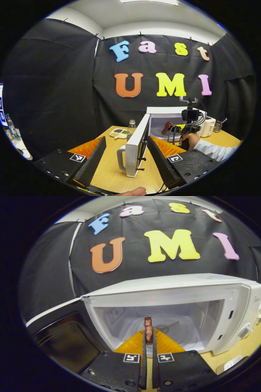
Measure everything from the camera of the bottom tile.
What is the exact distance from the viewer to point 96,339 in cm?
17.9

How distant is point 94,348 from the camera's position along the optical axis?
0.166m

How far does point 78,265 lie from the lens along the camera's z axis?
63.5cm

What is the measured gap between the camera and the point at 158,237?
0.460m

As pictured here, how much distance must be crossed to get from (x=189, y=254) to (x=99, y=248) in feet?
2.138

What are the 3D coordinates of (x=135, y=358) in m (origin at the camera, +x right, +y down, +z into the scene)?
(0.001, 0.066, 0.059)

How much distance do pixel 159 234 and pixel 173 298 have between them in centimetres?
59.7

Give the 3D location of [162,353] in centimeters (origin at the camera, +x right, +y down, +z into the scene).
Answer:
(3.0, 7.1, 6.7)

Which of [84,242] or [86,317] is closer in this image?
[86,317]

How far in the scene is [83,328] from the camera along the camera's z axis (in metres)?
0.160

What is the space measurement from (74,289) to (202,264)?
1.082 metres

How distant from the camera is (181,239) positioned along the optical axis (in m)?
0.403

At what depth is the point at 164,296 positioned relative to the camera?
12.1 centimetres

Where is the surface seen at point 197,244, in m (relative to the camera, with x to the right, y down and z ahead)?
(0.425, -0.388, 0.364)

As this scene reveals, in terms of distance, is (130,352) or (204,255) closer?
(130,352)

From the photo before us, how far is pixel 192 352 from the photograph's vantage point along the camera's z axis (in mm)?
50

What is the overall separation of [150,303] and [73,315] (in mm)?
152

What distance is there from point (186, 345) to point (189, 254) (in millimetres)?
565

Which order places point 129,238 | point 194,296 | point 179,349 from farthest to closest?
1. point 129,238
2. point 194,296
3. point 179,349

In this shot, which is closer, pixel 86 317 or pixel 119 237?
pixel 86 317

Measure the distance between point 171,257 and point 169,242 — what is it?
0.131m

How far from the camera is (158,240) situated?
0.469 metres

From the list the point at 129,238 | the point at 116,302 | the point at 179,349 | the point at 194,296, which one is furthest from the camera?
the point at 129,238
